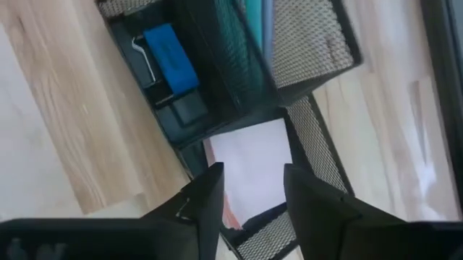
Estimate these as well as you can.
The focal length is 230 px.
Q1. I'm curious how wide the blue eraser at x=168, y=58 is. Use m.
A1. 0.021

Q2. How much does the blue eraser at x=168, y=58 measure along its longest side (m)?
A2. 0.050

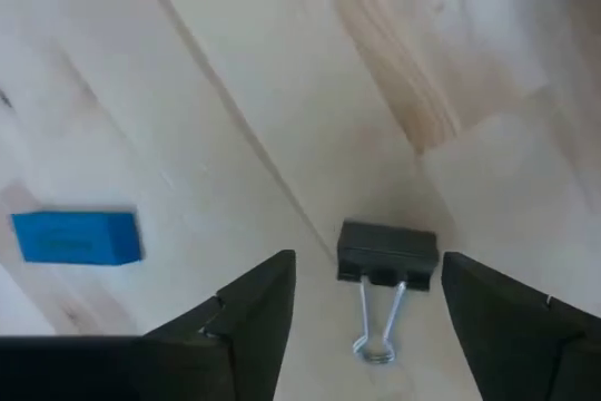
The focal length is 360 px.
Q3. How much does the blue rectangular eraser at x=76, y=236 measure along its longest side (m)?
A3. 0.051

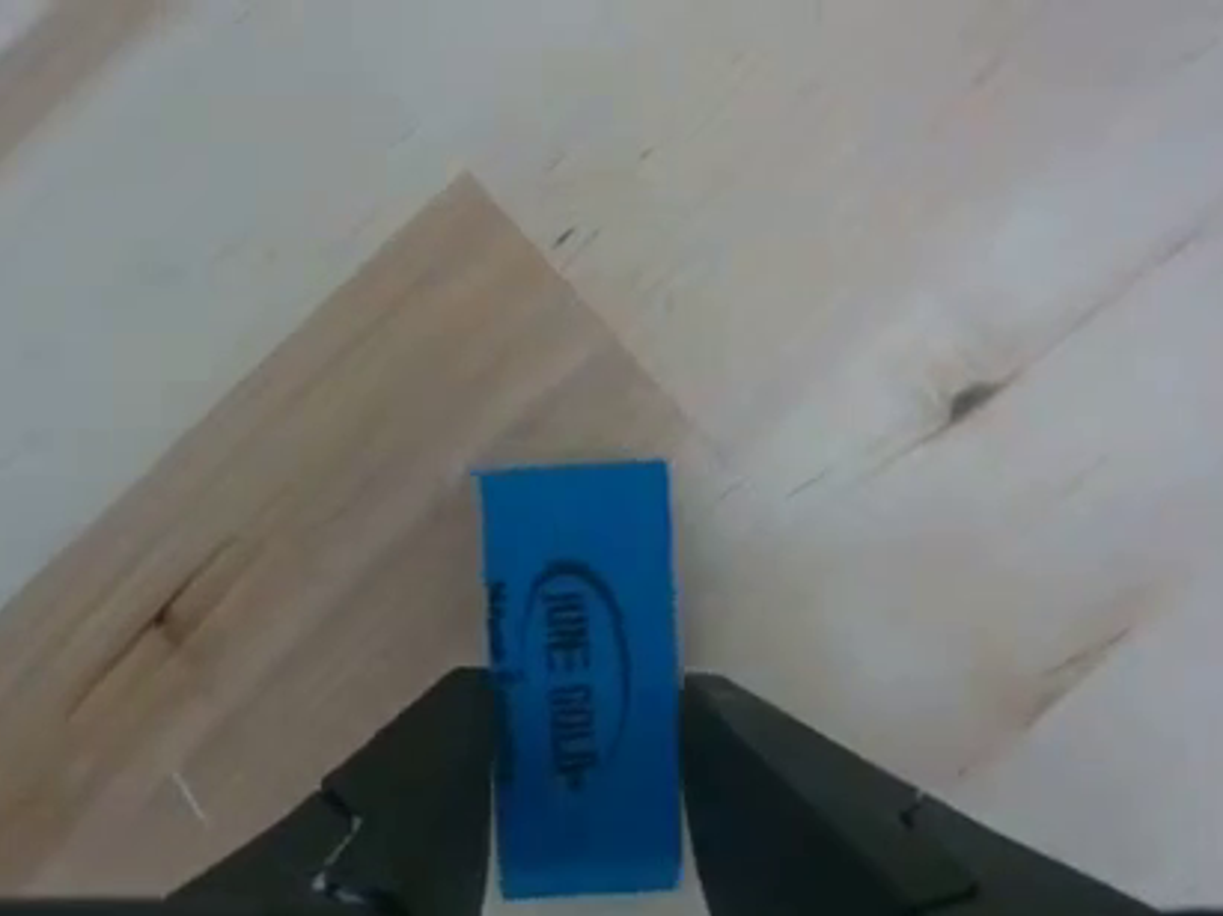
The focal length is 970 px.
Q4. How much does the small blue eraser at x=581, y=670 measure along its longest side (m)?
A4. 0.041

